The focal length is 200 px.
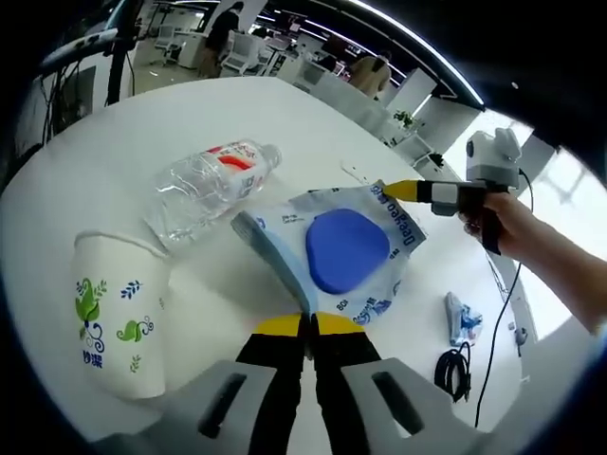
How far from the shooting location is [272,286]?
16.9 centimetres

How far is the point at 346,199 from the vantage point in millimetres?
213

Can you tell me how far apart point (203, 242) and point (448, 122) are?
5.744 m

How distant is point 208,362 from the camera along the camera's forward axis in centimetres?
10.2

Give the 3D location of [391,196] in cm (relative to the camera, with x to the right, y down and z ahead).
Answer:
(10.4, -3.6, 23.6)

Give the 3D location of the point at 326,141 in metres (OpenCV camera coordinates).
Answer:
(0.043, -0.205, 0.461)

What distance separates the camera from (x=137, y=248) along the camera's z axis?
0.239 feet

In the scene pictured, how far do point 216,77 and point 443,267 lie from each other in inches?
151.25

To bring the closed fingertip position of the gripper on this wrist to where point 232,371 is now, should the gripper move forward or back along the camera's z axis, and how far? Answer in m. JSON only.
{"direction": "back", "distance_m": 0.071}

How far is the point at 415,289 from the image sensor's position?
276mm

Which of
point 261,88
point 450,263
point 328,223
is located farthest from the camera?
point 261,88

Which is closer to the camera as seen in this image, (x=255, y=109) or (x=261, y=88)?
(x=255, y=109)

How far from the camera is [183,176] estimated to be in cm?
13.1

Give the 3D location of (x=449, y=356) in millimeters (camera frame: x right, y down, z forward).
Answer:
(223, 210, 206)

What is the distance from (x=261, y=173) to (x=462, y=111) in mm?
5712

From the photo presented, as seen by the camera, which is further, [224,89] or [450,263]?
[450,263]

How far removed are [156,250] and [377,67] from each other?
2.792 metres

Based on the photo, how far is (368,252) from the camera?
17.8 cm

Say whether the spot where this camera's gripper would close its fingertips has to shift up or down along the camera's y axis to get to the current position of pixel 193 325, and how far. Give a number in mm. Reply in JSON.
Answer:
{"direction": "down", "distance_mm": 22}

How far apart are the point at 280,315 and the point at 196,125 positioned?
297 mm

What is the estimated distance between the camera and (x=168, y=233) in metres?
0.139

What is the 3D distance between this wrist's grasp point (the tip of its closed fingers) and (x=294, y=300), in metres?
0.051

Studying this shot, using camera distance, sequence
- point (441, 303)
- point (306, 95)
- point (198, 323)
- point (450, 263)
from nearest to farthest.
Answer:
point (198, 323) → point (441, 303) → point (450, 263) → point (306, 95)

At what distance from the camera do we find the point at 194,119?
0.258m

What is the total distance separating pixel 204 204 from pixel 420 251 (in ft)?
1.283

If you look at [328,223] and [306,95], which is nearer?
[328,223]

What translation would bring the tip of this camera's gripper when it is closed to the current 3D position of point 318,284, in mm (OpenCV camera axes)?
(9, -8, 13)
